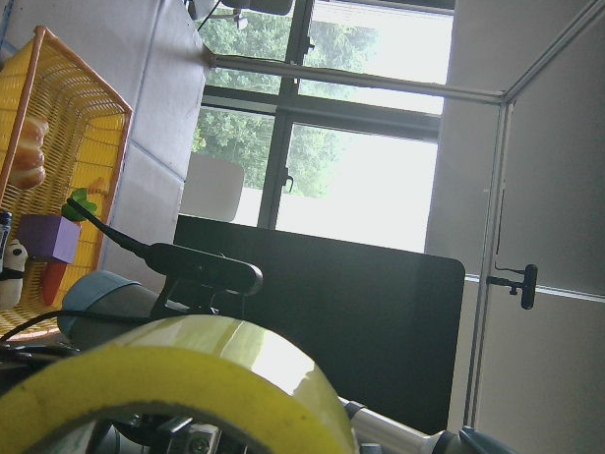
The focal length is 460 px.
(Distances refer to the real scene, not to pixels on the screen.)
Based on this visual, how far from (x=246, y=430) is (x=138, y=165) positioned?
1.03 m

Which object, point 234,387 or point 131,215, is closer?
point 234,387

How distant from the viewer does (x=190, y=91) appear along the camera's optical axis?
1.31 meters

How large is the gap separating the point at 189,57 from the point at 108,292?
3.259 feet

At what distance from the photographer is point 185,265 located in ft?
1.27

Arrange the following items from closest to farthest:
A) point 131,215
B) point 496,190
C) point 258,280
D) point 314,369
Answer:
point 314,369, point 258,280, point 131,215, point 496,190

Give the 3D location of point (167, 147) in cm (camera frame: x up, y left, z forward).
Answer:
(21.0, 35.7, 121.4)

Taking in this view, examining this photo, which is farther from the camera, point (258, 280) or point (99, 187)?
point (99, 187)

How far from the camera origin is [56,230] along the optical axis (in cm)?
66.8

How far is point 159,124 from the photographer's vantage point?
113.8 centimetres

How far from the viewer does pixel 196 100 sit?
1.38 metres

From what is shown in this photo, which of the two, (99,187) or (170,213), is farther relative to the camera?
(170,213)

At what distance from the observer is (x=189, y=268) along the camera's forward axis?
38.7 centimetres

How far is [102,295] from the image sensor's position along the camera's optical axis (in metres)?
0.43

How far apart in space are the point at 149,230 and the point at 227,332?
3.653 ft

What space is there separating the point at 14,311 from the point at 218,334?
679mm

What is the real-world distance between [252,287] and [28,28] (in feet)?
1.78

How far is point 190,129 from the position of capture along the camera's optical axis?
1364 millimetres

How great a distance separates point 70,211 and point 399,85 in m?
0.97

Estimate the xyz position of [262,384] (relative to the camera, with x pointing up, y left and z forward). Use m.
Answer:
(-0.039, 0.010, 0.113)

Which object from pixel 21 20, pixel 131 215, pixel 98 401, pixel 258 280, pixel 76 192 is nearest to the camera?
pixel 98 401

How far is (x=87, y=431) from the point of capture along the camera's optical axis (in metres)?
0.12

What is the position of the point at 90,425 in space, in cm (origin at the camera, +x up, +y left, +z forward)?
(-5.3, 5.6, 12.2)
